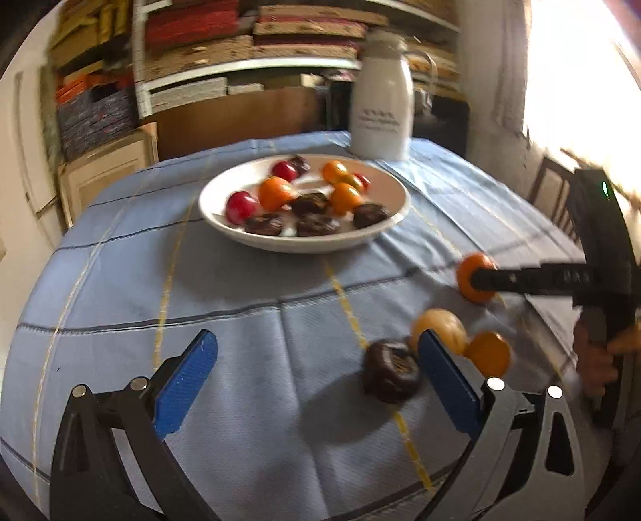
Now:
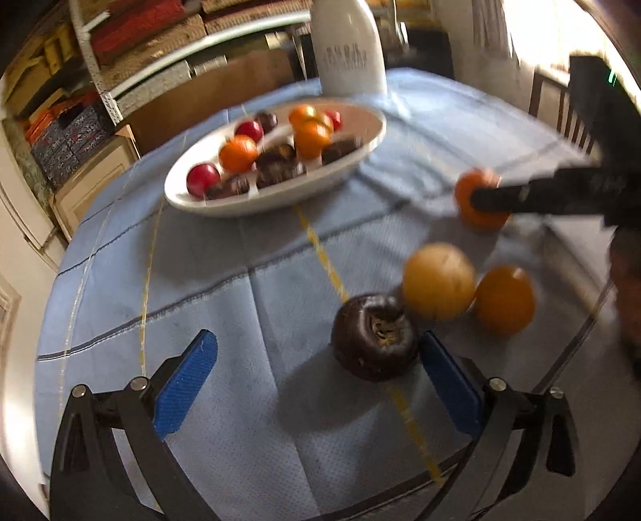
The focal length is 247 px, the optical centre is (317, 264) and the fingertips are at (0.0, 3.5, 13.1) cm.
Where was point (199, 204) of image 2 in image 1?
[234, 230]
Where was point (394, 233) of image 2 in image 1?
[404, 294]
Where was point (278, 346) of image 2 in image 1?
[303, 372]
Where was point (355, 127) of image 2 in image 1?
[382, 195]
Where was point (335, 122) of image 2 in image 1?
[365, 186]
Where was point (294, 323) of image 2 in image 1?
[318, 355]
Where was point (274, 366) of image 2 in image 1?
[298, 389]
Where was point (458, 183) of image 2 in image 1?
[462, 262]
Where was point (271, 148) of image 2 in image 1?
[307, 197]
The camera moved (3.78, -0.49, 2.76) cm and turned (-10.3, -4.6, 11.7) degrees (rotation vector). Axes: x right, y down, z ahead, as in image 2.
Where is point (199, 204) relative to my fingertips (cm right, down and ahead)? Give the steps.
Match in image 1: (234, 230)
Lens distortion: too large to triangulate
Depth by eye ≈ 17.6 cm
Right of the camera ≈ -9.3 cm
Down from the camera ≈ -4.7 cm
From the fingertips = (right, down, depth) - fingertips = (-9.3, -4.7, 17.6) - (0.0, 3.5, 13.1) = (-9.3, -8.2, 4.5) cm
Between the fingers? no
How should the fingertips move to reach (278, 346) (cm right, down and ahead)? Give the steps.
Match in image 1: (303, 372)
Lens distortion: small
Without the rotation = (303, 372) rotated by (10.3, 4.6, -11.7) degrees = (340, 321)
Disparity in x = 340 - 278 = 62 px
Pixels from centre = 340 - 317 = 23 px
Depth = (focal length · move right - pixels from centre · move ahead) / disparity = (247 · 3.78 - 23 · 2.76) / 62 = (933.66 - 63.48) / 62 = 870.18 / 62 = 14.0 cm
Right of the camera ≈ -2.3 cm
Down from the camera ≈ 4.9 cm
From the fingertips = (right, down, depth) - fingertips = (-2.3, 4.9, 14.0) - (0.0, 3.5, 13.1) = (-2.3, 1.4, 0.9) cm
Between the fingers? maybe
